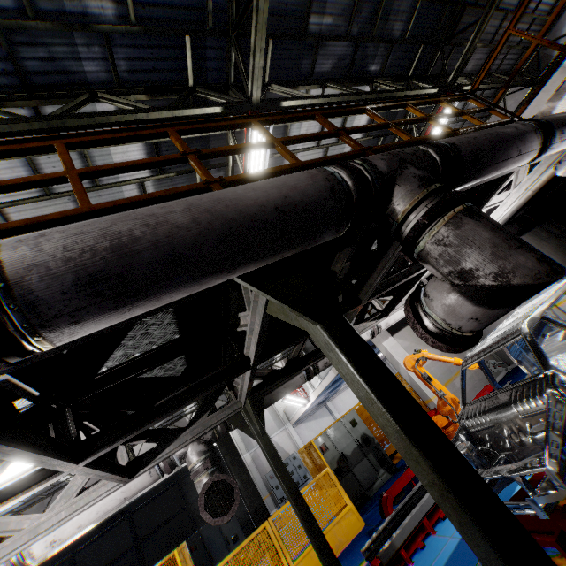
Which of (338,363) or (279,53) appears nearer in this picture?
(338,363)

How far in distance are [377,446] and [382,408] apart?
9815 millimetres

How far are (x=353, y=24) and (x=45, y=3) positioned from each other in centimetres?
655

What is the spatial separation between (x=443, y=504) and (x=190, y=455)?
4432 millimetres

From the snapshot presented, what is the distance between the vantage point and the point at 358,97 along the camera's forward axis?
7.49 meters

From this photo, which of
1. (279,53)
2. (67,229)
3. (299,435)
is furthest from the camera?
(299,435)

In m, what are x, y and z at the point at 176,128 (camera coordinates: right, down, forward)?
(-1.13, -1.63, 2.99)

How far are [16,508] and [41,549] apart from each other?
21.2 meters

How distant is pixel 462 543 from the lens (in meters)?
4.19

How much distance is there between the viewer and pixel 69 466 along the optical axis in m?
2.59

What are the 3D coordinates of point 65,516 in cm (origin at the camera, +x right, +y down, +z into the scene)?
(-300, 322, 391)

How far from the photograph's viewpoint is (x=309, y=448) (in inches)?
341

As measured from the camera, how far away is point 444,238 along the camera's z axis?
180 centimetres

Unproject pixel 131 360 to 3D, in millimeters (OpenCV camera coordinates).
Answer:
(-1792, 914, 3344)

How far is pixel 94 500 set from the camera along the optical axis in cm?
402

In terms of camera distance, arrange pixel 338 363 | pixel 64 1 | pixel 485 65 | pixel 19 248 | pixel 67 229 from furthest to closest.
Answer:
pixel 485 65
pixel 64 1
pixel 338 363
pixel 67 229
pixel 19 248

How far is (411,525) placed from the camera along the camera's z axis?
4.89m

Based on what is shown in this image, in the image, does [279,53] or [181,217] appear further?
[279,53]

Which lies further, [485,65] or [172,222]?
[485,65]

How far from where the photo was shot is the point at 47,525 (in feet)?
12.6

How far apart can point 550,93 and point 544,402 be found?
1659 cm

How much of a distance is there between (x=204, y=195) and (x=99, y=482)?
16.7 feet

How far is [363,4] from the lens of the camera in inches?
275
